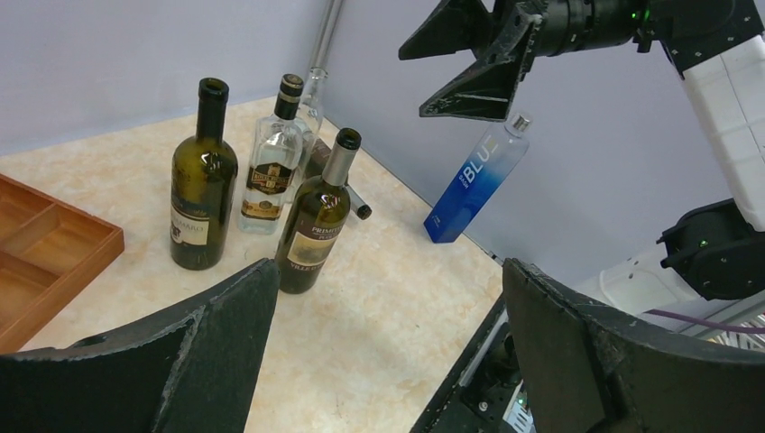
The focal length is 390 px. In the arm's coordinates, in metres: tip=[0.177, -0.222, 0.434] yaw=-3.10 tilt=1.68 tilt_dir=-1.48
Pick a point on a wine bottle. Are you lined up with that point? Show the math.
Wine bottle: pixel (314, 221)
Where the gripper would land if it went straight down: below the image
Offset right in the image ≈ -0.006 m
Offset up in the image ≈ 0.262 m
Image right, in the arm's axes = (cos(yaw), sin(yaw)) = (cos(-3.10), sin(-3.10)) = (-0.999, -0.042)
Image up, in the arm's axes = (-sin(yaw), cos(yaw)) = (0.042, -0.999)
Move = offset right × image right + offset up × image up = -0.006 × (-0.999, -0.042) + 0.262 × (0.042, -0.999) = (0.017, -0.261) m
Target = tip + move = (0.177, -0.222) + (0.017, -0.261) = (0.194, -0.483) m
Length of the move = √(0.017² + (-0.261)²) = 0.262 m
Lined up (within 0.02 m)? 0.262 ≥ 0.02, so no
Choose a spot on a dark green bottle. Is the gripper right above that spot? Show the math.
Dark green bottle: pixel (202, 185)
Where the gripper would land if it went straight down: below the image
Offset right in the image ≈ -0.143 m
Offset up in the image ≈ 0.264 m
Image right, in the arm's axes = (cos(yaw), sin(yaw)) = (cos(-3.10), sin(-3.10)) = (-0.999, -0.042)
Image up, in the arm's axes = (-sin(yaw), cos(yaw)) = (0.042, -0.999)
Move = offset right × image right + offset up × image up = -0.143 × (-0.999, -0.042) + 0.264 × (0.042, -0.999) = (0.154, -0.258) m
Target = tip + move = (0.177, -0.222) + (0.154, -0.258) = (0.331, -0.480) m
Length of the move = √(0.154² + (-0.258)²) = 0.300 m
Lined up (within 0.02 m)? 0.300 ≥ 0.02, so no
